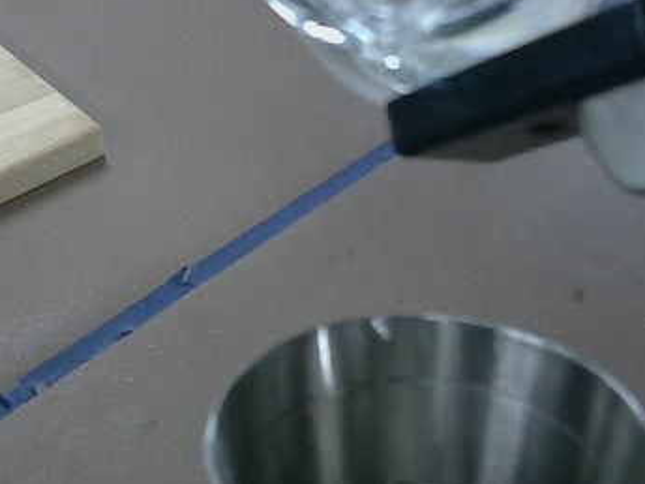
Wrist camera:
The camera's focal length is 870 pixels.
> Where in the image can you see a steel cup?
column 434, row 477
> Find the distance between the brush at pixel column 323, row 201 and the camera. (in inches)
Brush not found.
